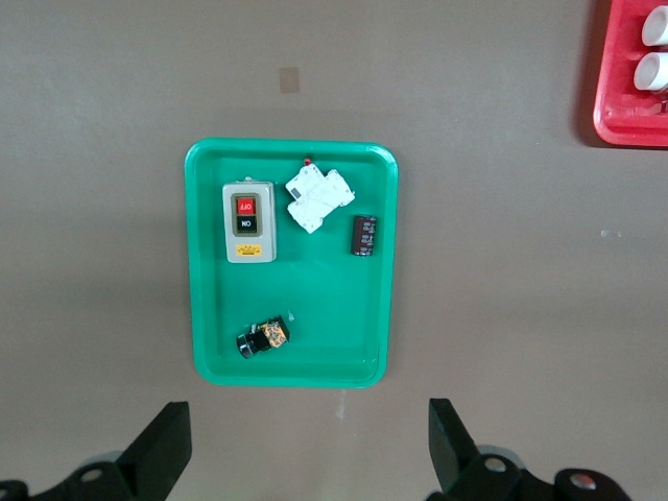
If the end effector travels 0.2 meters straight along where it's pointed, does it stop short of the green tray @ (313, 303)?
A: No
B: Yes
B
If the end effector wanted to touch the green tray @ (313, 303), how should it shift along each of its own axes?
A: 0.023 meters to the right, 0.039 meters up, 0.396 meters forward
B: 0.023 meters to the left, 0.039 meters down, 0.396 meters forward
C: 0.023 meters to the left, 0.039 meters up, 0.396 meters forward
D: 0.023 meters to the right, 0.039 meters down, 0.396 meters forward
B
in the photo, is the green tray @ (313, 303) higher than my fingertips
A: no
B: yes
B
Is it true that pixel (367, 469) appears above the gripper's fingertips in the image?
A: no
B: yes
A
